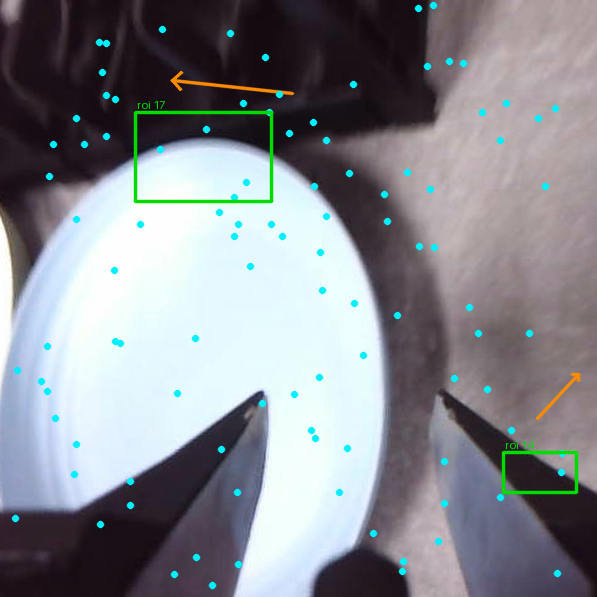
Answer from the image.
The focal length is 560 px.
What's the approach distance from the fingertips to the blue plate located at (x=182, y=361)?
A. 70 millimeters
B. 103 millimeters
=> B
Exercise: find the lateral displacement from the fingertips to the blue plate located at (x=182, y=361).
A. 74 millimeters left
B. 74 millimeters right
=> A
